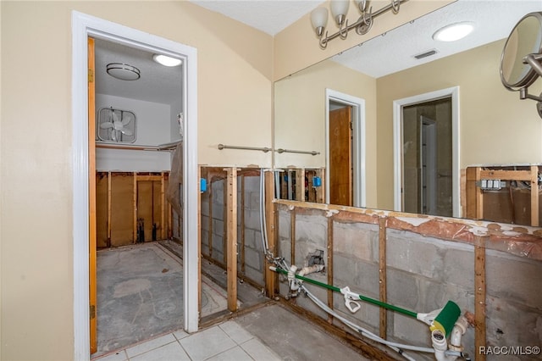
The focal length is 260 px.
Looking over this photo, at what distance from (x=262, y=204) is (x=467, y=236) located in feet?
5.29

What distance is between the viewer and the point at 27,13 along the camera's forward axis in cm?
142

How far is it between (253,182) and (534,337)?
211 cm

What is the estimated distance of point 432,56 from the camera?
58.0 inches

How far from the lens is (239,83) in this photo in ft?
7.36

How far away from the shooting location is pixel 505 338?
120 cm

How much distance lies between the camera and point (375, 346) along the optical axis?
66.4 inches

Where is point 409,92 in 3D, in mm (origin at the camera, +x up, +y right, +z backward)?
(545, 860, -1604)

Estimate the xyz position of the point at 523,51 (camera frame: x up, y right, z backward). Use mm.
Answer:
(535, 1047, -1068)

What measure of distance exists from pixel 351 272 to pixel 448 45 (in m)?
1.51

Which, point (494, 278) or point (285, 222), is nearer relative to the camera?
point (494, 278)

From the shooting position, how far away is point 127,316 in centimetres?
219

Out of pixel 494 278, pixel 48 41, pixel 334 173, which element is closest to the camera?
pixel 494 278

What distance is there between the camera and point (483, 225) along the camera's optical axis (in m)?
1.24

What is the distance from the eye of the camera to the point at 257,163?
2383mm

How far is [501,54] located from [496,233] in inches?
32.6

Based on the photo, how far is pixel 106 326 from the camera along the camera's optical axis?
6.67 ft

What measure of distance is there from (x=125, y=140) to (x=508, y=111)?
4.73m

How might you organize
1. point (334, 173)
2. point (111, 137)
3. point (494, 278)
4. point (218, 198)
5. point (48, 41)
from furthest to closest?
point (111, 137) → point (218, 198) → point (334, 173) → point (48, 41) → point (494, 278)

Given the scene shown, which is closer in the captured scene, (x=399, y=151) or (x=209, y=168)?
(x=399, y=151)

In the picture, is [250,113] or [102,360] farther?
[250,113]

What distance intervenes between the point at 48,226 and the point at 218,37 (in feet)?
5.88

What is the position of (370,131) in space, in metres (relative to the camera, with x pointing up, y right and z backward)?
(0.34, 0.70, -1.83)
